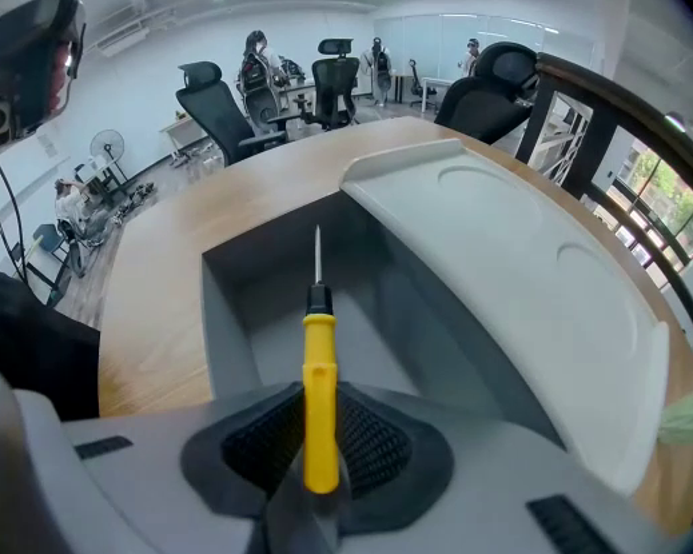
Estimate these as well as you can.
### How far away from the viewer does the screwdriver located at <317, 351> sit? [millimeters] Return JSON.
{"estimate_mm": 110}

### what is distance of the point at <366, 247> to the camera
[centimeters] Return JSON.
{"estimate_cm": 19.1}

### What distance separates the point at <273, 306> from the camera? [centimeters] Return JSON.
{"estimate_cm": 16.1}

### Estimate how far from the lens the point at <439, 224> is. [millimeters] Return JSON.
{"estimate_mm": 116}

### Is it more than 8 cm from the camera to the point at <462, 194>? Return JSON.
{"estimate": true}

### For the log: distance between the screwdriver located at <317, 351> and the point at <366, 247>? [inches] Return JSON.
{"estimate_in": 4.5}

